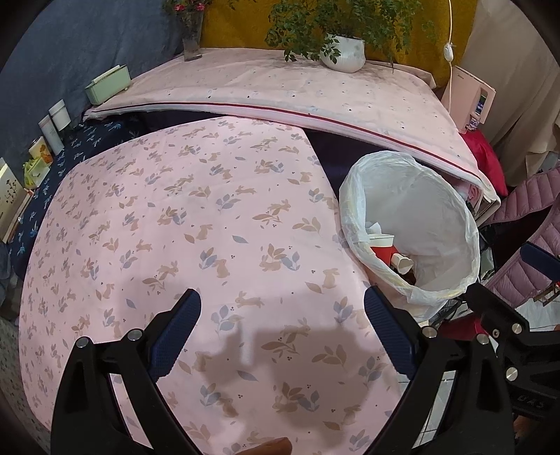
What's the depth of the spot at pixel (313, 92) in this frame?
0.440 m.

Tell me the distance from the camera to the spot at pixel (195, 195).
0.300 m.

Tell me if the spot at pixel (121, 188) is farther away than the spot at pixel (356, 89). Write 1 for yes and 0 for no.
0

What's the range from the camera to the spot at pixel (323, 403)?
0.155 m.

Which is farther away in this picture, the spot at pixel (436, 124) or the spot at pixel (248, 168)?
The spot at pixel (436, 124).

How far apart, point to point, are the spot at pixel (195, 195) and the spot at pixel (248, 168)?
0.093 m.

